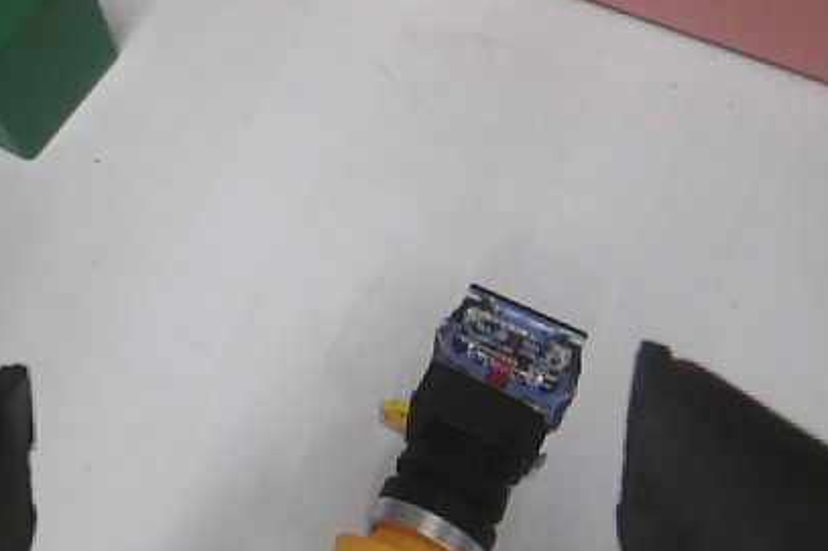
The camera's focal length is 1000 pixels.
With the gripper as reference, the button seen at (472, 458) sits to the right.
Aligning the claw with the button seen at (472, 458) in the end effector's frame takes 4 centimetres to the right and 7 centimetres down.
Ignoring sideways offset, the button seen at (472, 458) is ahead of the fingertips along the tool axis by 10 centimetres.
